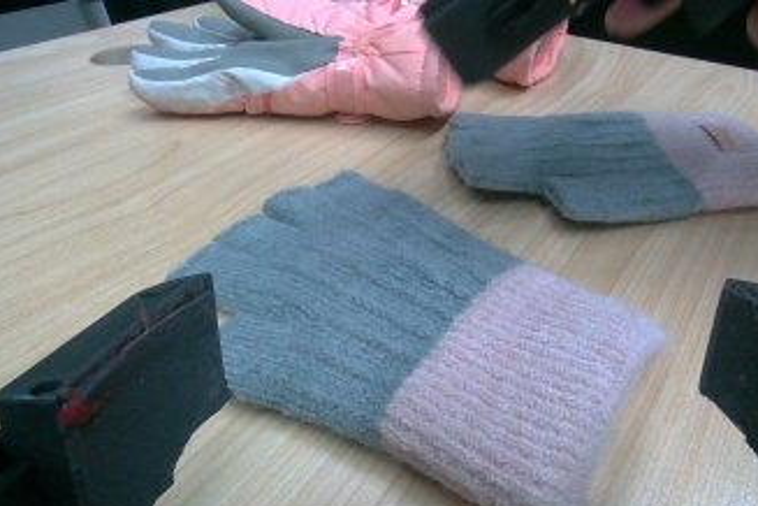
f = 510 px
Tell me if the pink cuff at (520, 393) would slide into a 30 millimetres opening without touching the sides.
no
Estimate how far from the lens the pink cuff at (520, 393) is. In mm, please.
131
